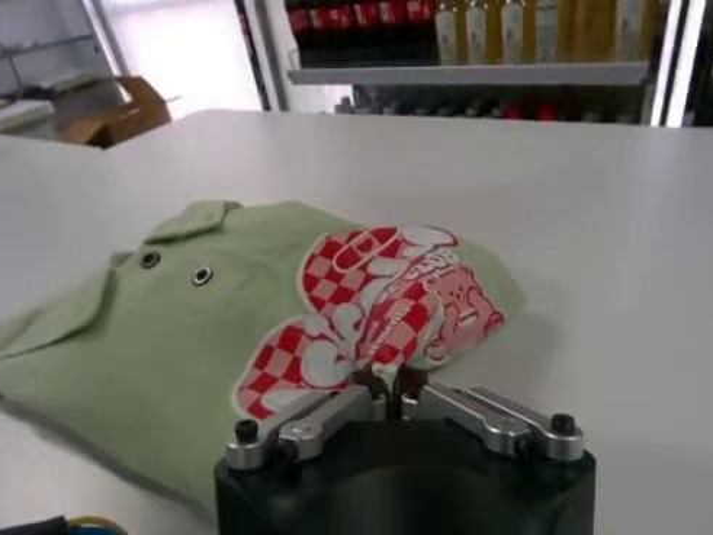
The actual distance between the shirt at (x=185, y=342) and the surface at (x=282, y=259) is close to 3.5 in.
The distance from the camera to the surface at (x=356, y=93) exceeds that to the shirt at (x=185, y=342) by 50.2 in.
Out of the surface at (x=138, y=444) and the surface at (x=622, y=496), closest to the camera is the surface at (x=622, y=496).
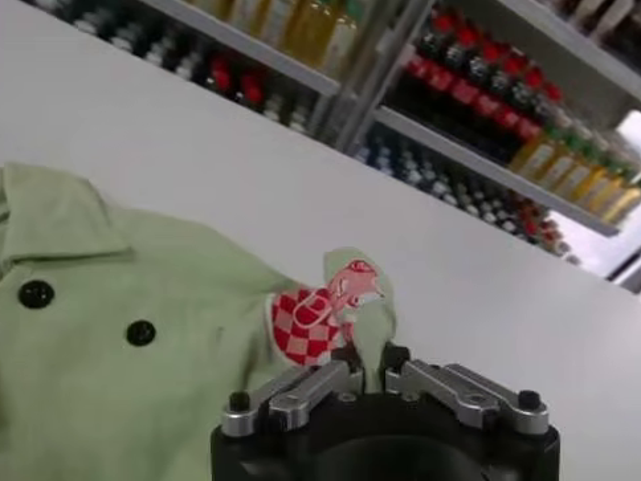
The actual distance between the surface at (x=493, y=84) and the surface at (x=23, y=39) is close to 38.5 in.
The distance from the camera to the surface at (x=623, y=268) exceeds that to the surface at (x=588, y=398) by 33.0 in.
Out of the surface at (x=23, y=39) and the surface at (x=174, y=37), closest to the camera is the surface at (x=23, y=39).
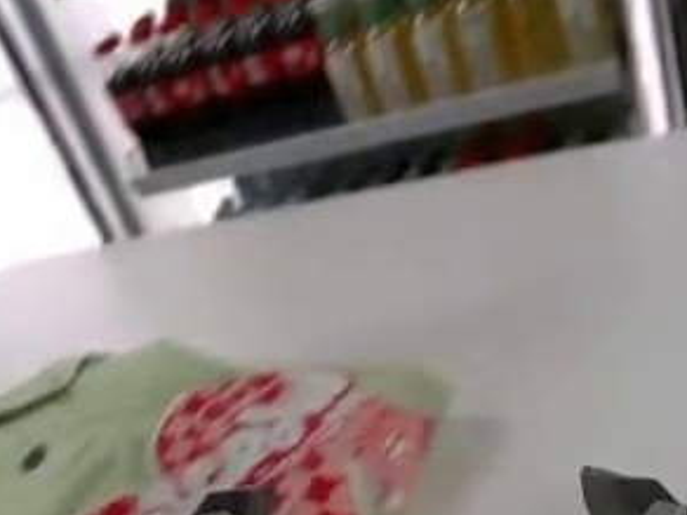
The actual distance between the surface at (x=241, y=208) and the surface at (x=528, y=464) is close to 54.9 in.
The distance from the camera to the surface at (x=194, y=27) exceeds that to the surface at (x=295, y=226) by 26.4 in.
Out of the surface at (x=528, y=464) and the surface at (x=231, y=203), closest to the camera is the surface at (x=528, y=464).
